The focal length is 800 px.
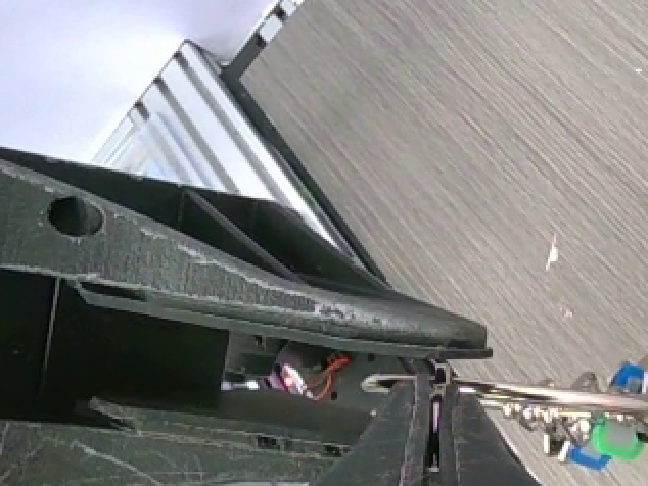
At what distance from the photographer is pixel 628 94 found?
48.6 cm

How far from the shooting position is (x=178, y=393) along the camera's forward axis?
7.71 inches

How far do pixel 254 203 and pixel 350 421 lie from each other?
0.064 m

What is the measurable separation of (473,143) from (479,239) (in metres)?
0.069

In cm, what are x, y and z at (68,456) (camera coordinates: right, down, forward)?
(-4.7, 4.0, 15.5)

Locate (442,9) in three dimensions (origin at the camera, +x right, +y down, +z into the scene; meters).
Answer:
(0.087, -0.169, 0.591)

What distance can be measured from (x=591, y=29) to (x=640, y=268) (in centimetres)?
16.4

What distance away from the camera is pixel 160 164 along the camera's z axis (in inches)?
28.91

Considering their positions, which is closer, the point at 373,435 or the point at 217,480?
the point at 373,435

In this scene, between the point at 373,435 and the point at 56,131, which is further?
the point at 56,131

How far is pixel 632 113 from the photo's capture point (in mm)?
482

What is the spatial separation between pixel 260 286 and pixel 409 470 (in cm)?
6.3

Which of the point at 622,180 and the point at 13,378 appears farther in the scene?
the point at 622,180

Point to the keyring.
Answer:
(507, 391)

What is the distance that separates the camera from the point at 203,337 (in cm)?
20.5

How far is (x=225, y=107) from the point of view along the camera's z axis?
699 millimetres

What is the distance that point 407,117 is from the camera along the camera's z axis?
0.588 meters

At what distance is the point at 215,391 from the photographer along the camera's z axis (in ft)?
0.665
